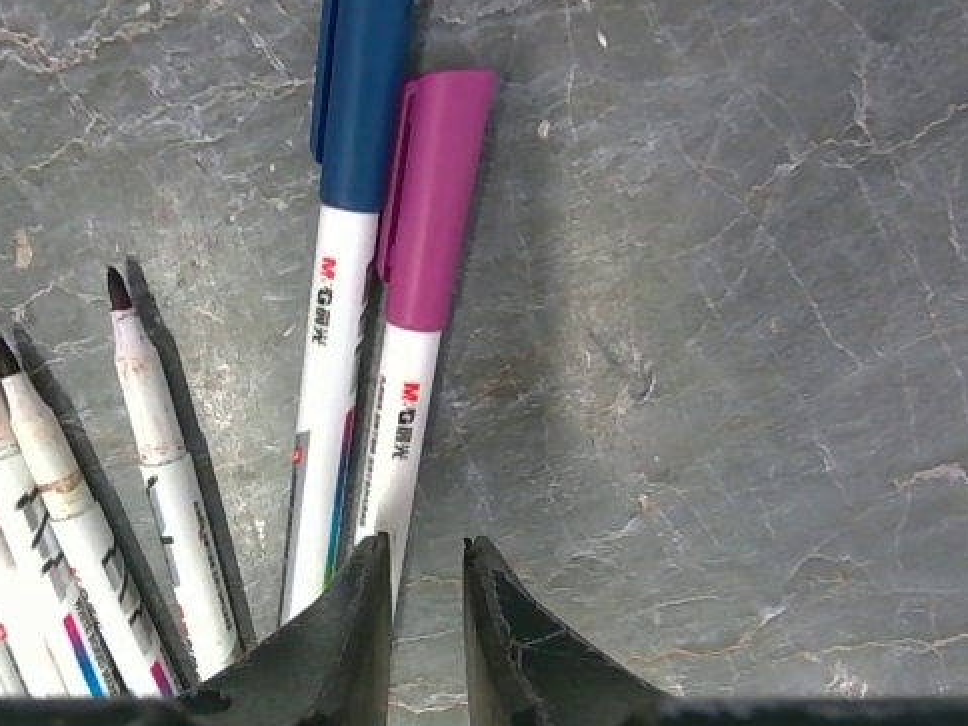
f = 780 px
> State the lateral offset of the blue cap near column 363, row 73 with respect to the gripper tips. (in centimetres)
Probably 0.9 centimeters to the left.
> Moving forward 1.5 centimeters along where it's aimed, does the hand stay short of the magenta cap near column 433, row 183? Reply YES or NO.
YES.
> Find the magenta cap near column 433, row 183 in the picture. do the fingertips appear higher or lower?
In the picture, the fingertips appear lower than the magenta cap near column 433, row 183.
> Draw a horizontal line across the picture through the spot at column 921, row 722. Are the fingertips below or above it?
The fingertips appear above the spot at column 921, row 722 in the picture.
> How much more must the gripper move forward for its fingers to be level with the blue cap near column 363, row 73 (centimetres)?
Looks like 4.2 centimeters.
